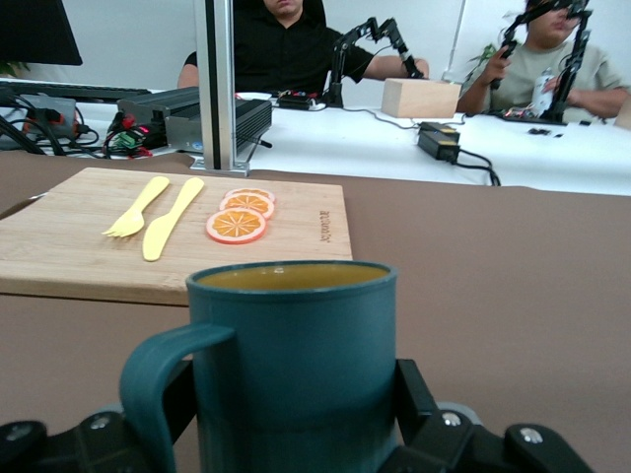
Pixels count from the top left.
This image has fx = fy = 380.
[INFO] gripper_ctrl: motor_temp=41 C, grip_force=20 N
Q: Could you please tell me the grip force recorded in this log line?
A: 20 N
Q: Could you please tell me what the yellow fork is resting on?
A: The yellow fork is resting on a wooden cutting board.
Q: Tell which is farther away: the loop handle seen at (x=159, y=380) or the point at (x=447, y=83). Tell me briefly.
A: The point at (x=447, y=83), it's more distant.
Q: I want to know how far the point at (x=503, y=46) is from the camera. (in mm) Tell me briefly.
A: I'd estimate 1078 millimeters.
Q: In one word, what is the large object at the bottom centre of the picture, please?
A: Mug
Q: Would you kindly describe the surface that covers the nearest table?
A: The nearest table has a plain brown surface.
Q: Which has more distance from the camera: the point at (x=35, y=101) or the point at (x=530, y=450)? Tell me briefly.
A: It would be the point at (x=35, y=101).
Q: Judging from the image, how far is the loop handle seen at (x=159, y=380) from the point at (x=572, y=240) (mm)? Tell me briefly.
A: Approximately 479 millimeters.
